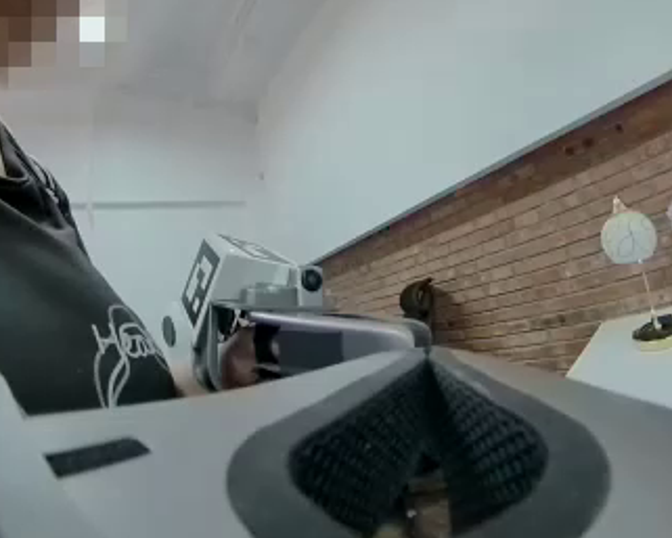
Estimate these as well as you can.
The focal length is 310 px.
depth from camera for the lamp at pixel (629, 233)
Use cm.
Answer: about 50.0 cm
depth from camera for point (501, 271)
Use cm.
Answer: about 119.4 cm
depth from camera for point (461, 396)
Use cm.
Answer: about 9.3 cm
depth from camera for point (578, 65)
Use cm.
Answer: about 64.0 cm
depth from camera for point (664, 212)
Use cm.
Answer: about 62.8 cm
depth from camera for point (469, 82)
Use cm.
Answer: about 98.6 cm
